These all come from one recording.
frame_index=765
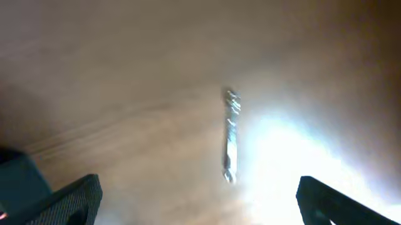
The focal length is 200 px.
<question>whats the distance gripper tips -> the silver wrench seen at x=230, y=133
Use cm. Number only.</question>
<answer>27.8</answer>
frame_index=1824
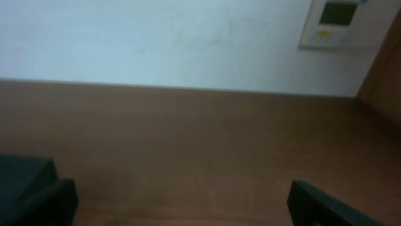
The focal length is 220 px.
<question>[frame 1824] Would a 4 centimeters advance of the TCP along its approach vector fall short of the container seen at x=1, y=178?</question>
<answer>Yes</answer>
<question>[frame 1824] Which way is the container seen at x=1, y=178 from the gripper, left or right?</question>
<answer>left</answer>
